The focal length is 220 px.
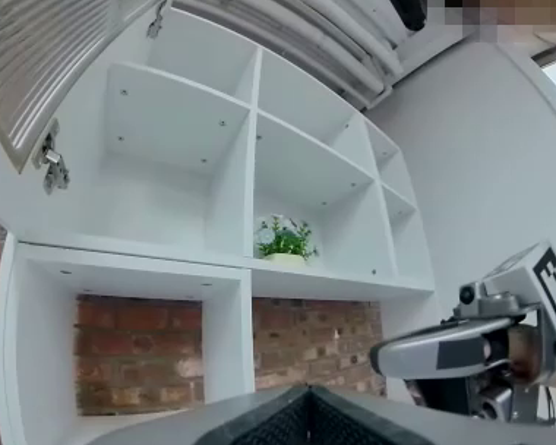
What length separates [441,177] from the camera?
3.370ft

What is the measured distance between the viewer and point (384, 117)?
4.887ft

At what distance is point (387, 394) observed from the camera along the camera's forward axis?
2.116 ft

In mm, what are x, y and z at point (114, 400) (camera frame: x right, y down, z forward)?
(-374, 357, 329)

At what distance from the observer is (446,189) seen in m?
0.983

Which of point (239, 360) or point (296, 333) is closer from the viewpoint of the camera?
point (239, 360)

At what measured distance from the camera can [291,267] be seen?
0.345 meters

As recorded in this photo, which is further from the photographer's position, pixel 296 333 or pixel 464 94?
pixel 464 94

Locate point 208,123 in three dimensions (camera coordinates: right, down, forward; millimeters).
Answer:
(-148, -213, 469)

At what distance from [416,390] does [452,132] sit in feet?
4.588

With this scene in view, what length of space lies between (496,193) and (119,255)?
130.5 cm

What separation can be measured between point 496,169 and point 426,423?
1.277 meters

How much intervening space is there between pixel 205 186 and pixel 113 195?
0.228m

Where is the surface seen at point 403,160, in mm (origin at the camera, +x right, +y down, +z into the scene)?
(545, -300, 908)

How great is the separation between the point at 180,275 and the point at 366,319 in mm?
829

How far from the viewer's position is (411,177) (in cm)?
118.5

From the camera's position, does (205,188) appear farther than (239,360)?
Yes

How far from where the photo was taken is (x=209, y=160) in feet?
1.848

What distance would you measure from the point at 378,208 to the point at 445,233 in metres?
0.635

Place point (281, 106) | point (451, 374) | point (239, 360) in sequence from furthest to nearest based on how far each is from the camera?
point (281, 106) > point (239, 360) > point (451, 374)

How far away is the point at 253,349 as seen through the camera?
545 mm

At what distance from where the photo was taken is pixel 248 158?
387 millimetres

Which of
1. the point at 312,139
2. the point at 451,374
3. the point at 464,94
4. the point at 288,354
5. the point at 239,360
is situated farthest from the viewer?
the point at 464,94
